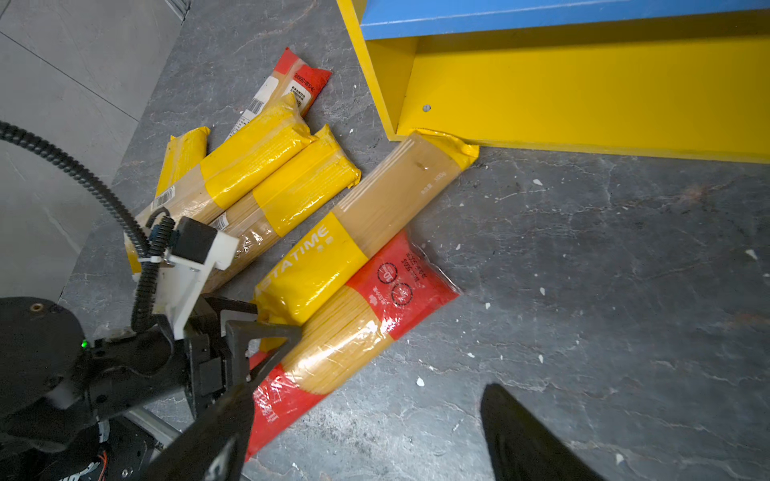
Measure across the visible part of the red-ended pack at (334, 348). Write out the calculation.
Physical size ~ 7.0 cm
Edges: (310, 317), (353, 373)
Apparent size = sqrt((353 - 310)**2 + (373 - 317)**2) = 71 px
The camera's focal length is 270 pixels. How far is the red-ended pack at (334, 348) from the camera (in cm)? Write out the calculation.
Distance from the camera = focal length * physical size / apparent size = 270 * 7.0 / 71 = 26.6 cm
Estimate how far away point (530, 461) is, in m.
0.07
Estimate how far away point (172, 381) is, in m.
0.22
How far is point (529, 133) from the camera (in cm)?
28.2
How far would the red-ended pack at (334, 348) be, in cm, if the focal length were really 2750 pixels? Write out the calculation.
Distance from the camera = focal length * physical size / apparent size = 2750 * 7.0 / 71 = 271.1 cm
